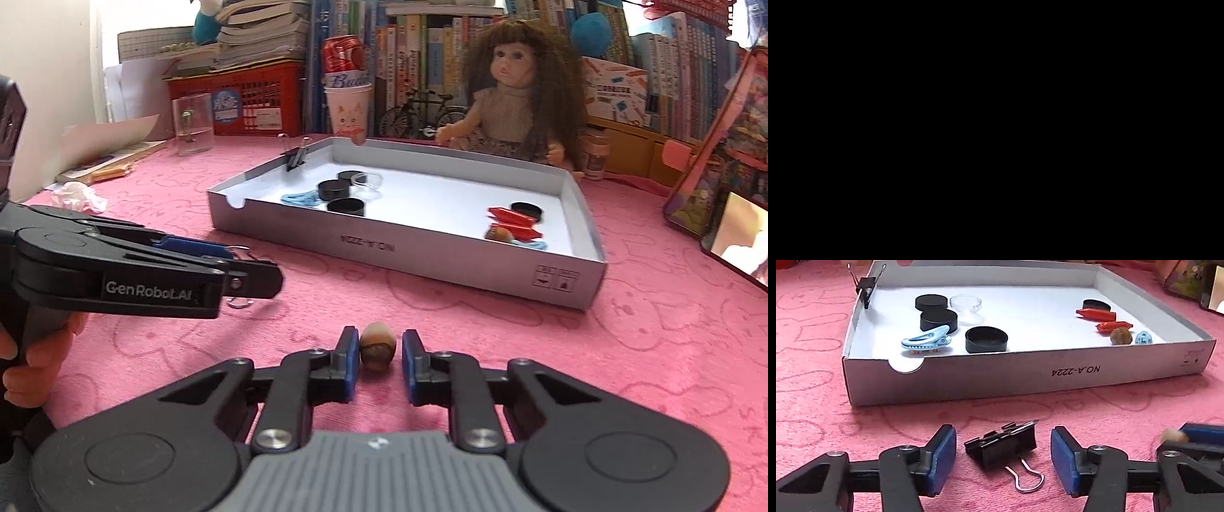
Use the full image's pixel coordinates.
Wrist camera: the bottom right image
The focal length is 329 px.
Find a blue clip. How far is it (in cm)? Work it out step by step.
Pixel: (927, 341)
Edges: (906, 348), (946, 334)
Size in the image = √((946 - 906)² + (348 - 334)²) = 42 px
Actual size ≈ 3.2 cm
Distance from the camera = focal length · actual size / size in the image = 329 · 3.2 / 42 = 25.1 cm
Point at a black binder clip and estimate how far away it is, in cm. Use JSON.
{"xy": [1001, 449], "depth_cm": 15.8}
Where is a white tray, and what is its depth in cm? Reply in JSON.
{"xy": [1030, 376], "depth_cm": 20.8}
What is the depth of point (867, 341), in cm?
23.6
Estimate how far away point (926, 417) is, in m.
0.189
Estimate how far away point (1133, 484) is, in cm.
9.4
